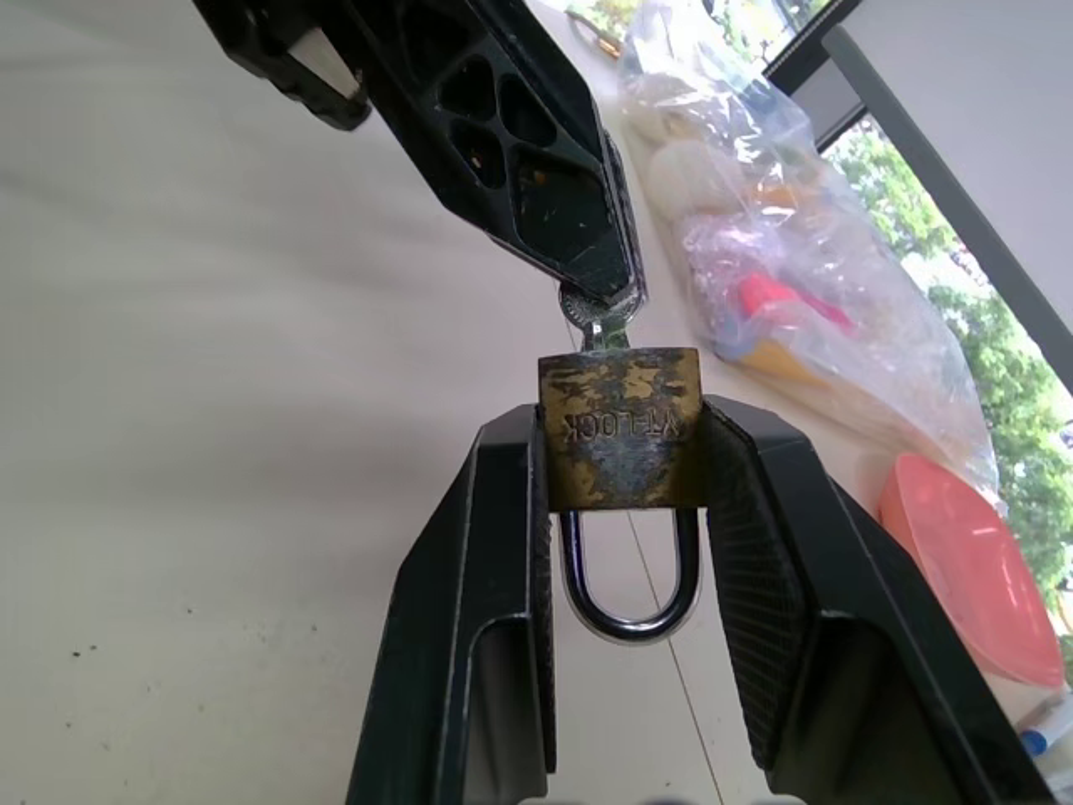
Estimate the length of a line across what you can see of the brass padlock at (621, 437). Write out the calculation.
True size ≈ 2.3 cm
Endpoints: (619, 351), (623, 507)
Apparent size = sqrt((623 - 619)^2 + (507 - 351)^2) = 156 px
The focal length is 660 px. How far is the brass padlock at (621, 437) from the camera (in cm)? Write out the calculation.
Distance = focal length * true size / apparent size = 660 * 2.3 / 156 = 9.7 cm
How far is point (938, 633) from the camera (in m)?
0.058
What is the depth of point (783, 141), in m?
0.541
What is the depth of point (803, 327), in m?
0.437
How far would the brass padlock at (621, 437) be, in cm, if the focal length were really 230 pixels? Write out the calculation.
Distance = focal length * true size / apparent size = 230 * 2.3 / 156 = 3.4 cm
